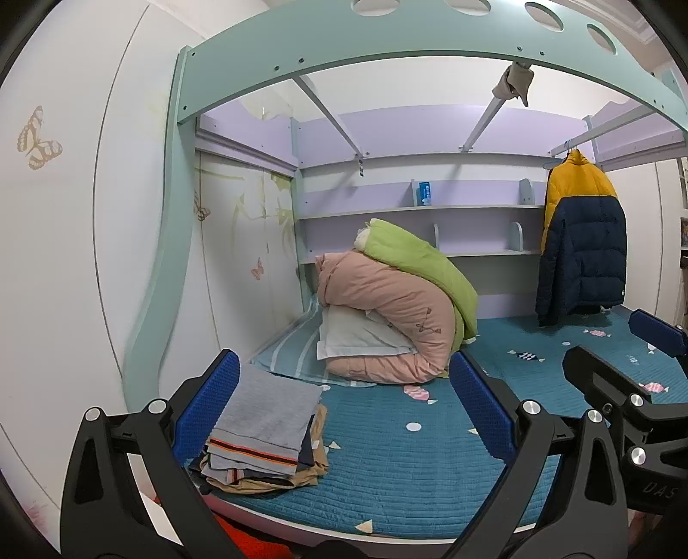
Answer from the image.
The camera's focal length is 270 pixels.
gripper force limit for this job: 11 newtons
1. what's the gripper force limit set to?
11 newtons
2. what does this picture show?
a wide-angle view of a bed with folded bedding, a stack of clothes and a hanging jacket, with dark gripper fingers in the foreground.
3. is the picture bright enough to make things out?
yes, it's well lit and most things are easy to make out, though the fisheye lens bends the edges.
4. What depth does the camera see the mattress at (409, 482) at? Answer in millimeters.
466 mm.
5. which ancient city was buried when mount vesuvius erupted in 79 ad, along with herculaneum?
it was pompeii.
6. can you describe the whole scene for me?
a bed with a pale green frame and a teal patterned cover sits against lilac panels and shelves. pink and green bedding is piled near the middle, folded clothes are stacked at the front left, and a yellow and navy puffer jacket hangs on the right. black gripper fingers with blue pads reach in from the bottom.
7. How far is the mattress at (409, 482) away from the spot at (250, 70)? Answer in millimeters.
1081 mm.
